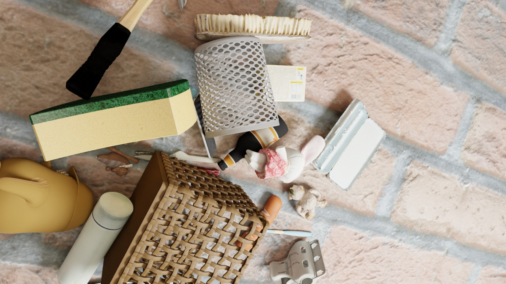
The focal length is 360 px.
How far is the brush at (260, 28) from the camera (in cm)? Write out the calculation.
Edge pixels: (195, 26), (310, 30)
Physical span across the line of sight: about 25.2 cm
Apparent span = sqrt((310 - 195)^2 + (30 - 26)^2) = 115 px
Distance from the camera = focal length * physical span / apparent span = 360 * 25.2 / 115 = 78.9 cm
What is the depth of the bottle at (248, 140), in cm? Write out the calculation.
Edge pixels: (217, 163), (287, 126)
Physical span across the line of sight: about 18.5 cm
Apparent span = sqrt((287 - 217)^2 + (163 - 126)^2) = 79 px
Distance from the camera = focal length * physical span / apparent span = 360 * 18.5 / 79 = 84.3 cm
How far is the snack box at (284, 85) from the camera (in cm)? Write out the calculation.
Edge pixels: (267, 70), (306, 70)
Physical span across the line of sight: about 9.1 cm
Apparent span = 306 - 267 = 39 px
Distance from the camera = focal length * physical span / apparent span = 360 * 9.1 / 39 = 84.0 cm
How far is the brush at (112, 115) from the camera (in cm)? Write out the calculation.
Edge pixels: (35, 135), (194, 104)
Physical span across the line of sight: about 29.1 cm
Apparent span = sqrt((194 - 35)^2 + (135 - 104)^2) = 162 px
Distance from the camera = focal length * physical span / apparent span = 360 * 29.1 / 162 = 64.7 cm
